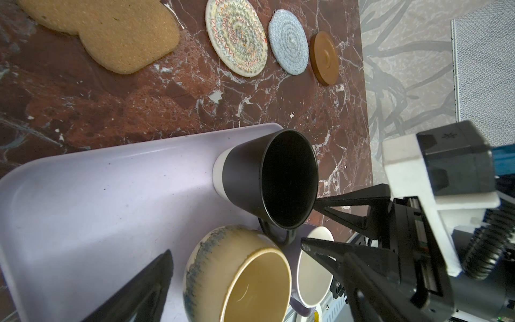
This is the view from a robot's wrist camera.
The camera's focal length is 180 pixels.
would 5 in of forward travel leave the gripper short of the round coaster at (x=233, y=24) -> yes
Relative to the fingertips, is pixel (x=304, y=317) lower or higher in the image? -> lower
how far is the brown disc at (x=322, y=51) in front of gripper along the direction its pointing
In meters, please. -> 0.398 m
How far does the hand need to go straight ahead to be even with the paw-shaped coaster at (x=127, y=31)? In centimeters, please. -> 14.5 cm
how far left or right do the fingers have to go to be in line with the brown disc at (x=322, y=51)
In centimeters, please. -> right by 15.3 cm
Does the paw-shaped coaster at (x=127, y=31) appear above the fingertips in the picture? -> yes
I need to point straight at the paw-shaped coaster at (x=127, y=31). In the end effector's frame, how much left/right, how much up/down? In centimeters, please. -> left by 12.0 cm, then up by 11.3 cm
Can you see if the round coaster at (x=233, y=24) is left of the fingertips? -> yes
